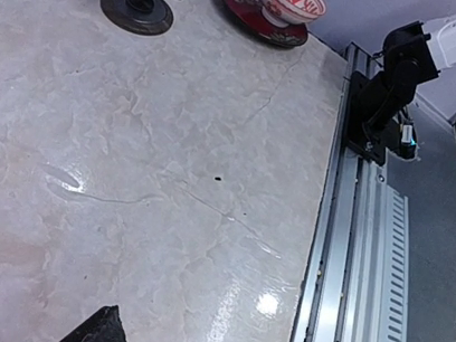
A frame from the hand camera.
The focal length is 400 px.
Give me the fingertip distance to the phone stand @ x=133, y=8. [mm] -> Around 422mm to the phone stand @ x=133, y=8.
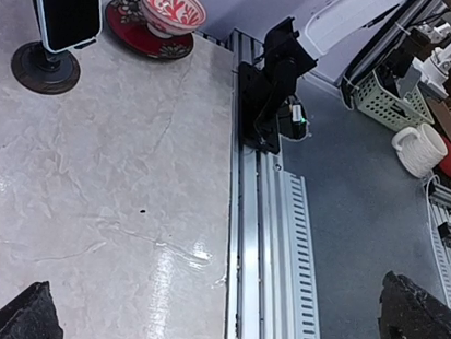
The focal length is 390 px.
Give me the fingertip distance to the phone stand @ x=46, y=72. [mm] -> Around 433mm to the phone stand @ x=46, y=72.
